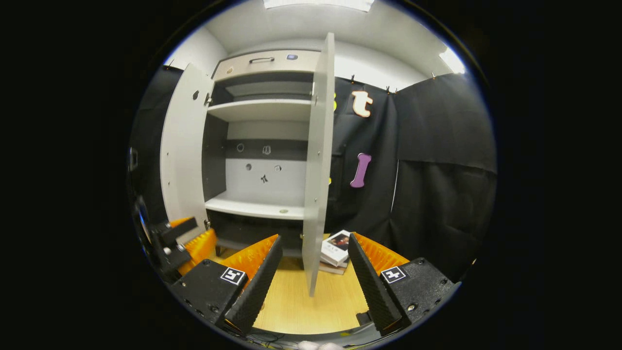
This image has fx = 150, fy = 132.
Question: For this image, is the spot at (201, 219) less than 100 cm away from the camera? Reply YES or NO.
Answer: YES

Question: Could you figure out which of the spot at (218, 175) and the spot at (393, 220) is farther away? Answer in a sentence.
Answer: That's the spot at (393, 220).

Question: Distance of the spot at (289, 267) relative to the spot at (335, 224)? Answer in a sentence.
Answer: My estimate is 59.3 cm.

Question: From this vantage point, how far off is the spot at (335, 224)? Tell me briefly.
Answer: 110.0 cm, roughly.

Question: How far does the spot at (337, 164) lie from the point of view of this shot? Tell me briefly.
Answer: Roughly 97.9 cm.

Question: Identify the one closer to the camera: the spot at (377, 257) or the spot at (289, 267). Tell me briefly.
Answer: The spot at (377, 257), by the look of it.

